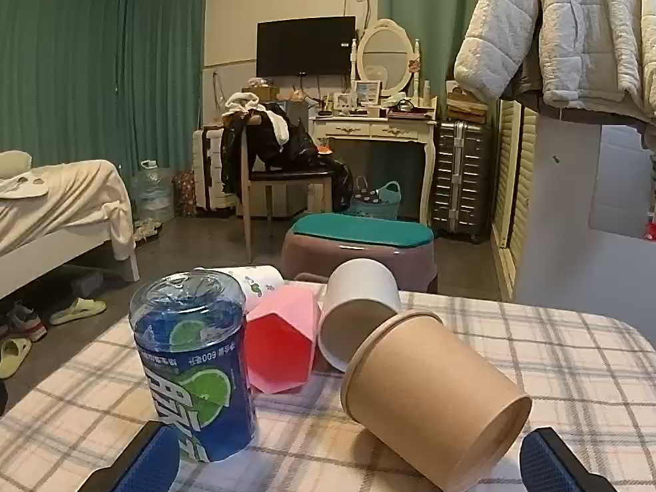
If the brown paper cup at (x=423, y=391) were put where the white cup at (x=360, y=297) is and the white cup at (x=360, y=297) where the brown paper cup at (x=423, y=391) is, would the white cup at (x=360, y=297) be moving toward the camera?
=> Yes.
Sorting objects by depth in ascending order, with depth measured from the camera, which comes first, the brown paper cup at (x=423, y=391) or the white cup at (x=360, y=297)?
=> The brown paper cup.
